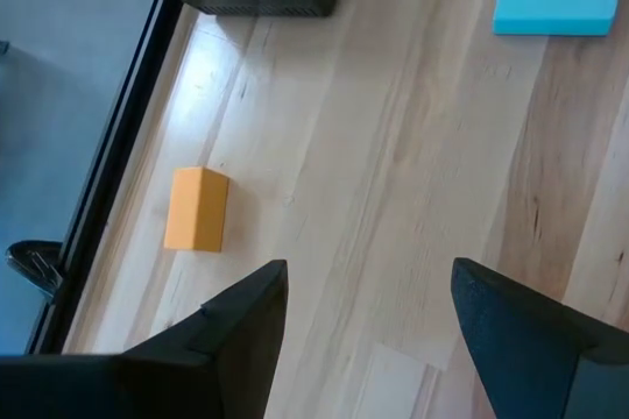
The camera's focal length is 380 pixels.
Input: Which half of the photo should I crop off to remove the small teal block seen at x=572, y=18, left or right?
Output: Right
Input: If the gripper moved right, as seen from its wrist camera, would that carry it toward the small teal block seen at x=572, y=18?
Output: Yes
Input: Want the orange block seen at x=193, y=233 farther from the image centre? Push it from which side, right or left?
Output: Right
